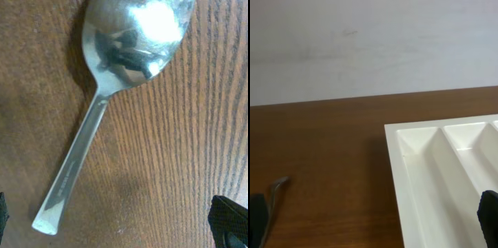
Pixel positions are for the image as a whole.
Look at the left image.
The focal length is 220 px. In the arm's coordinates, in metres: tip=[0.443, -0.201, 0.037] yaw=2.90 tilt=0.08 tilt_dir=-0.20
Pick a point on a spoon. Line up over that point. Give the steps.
Spoon: at (94, 131)
Spot straight below the gripper: (112, 152)
Error right in the picture ≈ -0.011 m
Error up in the picture ≈ 0.014 m
Picture right, in the arm's axes = (cos(yaw), sin(yaw)) = (cos(2.90), sin(2.90)) = (-0.971, 0.239)
Picture up, in the arm's axes = (-sin(yaw), cos(yaw)) = (-0.239, -0.971)
Move = error right · picture right + error up · picture up = -0.011 · (-0.971, 0.239) + 0.014 · (-0.239, -0.971) = (0.007, -0.016) m
Goal = tip + move = (0.443, -0.201) + (0.007, -0.016) = (0.450, -0.217) m
Distance to move = √(0.007² + (-0.016)²) = 0.017 m
Lined up to begin with (within 0.02 m)? 0.017 < 0.02, so yes
